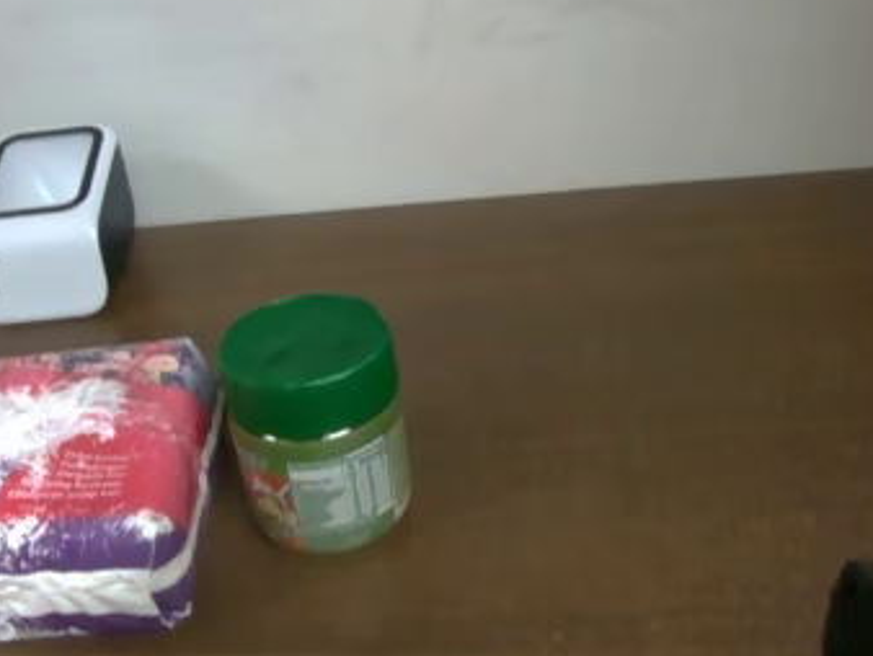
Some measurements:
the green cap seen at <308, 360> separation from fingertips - 210 millimetres.
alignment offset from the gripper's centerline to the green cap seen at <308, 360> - 33 millimetres left, 75 millimetres down.
